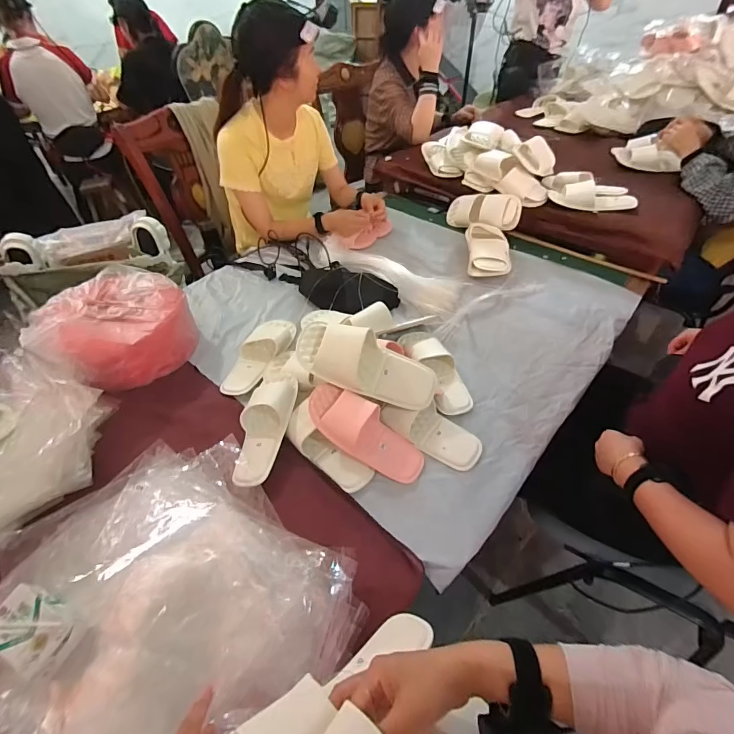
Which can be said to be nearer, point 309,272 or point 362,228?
point 309,272

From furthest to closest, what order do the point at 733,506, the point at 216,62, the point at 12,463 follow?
the point at 216,62 → the point at 12,463 → the point at 733,506

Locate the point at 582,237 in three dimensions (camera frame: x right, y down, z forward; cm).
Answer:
(57.7, -34.8, 102.9)

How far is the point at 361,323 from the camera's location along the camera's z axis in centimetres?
77.2

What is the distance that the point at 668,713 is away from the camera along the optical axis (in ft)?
0.98

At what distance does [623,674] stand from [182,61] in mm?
2348

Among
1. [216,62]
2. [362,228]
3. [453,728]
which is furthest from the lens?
[216,62]

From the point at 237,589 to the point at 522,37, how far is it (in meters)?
2.35

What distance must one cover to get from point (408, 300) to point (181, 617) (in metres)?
0.76

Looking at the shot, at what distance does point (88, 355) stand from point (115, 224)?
823 millimetres

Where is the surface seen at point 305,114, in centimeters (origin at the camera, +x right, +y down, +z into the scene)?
(-18.5, -76.2, 115.8)

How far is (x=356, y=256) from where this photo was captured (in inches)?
40.60

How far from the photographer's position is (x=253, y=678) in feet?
1.52

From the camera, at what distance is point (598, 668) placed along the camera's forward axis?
1.102 ft

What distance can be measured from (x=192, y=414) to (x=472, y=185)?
1.01 metres

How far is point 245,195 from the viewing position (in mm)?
1118

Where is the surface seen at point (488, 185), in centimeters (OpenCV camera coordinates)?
(35.5, -53.2, 112.5)

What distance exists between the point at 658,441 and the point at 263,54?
3.837 feet

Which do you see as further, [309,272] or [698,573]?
[309,272]

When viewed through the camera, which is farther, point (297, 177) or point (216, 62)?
point (216, 62)

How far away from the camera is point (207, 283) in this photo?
1.05m

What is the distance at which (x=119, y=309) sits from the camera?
80.0 centimetres

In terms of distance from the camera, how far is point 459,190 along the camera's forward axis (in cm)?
119.4
